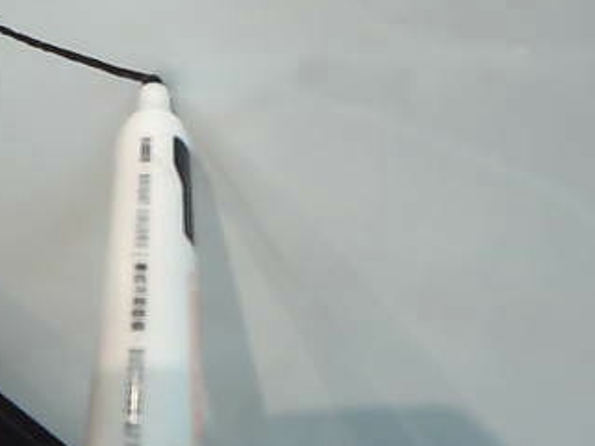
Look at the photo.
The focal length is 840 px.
pen pixel: 141,339
3D dist the point at 514,195 to the point at 534,36: 2.8 centimetres.
